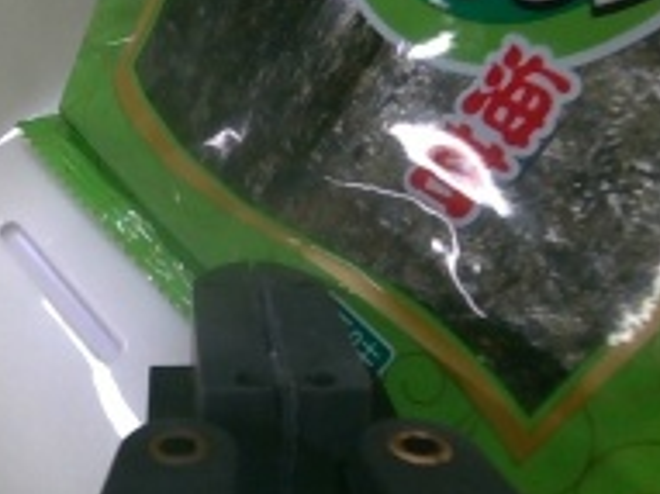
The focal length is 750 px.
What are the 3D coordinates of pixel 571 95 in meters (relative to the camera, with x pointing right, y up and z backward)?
(0.025, 0.016, -0.086)

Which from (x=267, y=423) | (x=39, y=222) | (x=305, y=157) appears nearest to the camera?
(x=267, y=423)

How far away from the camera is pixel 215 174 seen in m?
0.102

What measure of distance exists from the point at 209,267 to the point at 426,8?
0.040 metres

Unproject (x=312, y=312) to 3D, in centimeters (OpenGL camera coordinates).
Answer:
(-0.2, -0.7, -8.4)

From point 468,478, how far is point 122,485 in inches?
1.19

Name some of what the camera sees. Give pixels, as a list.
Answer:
- green seaweed packet (558, 126)

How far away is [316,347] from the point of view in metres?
0.079

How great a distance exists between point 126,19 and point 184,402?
64 mm

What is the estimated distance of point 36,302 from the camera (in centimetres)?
11.7

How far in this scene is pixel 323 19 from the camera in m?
0.097

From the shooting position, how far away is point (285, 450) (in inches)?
2.96

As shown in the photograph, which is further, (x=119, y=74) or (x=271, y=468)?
(x=119, y=74)

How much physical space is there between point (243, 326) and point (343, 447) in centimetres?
1.7

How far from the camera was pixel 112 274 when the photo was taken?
0.396 ft

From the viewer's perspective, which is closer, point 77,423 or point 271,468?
point 271,468

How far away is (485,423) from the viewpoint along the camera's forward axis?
80 mm

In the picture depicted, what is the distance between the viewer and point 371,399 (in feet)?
0.249
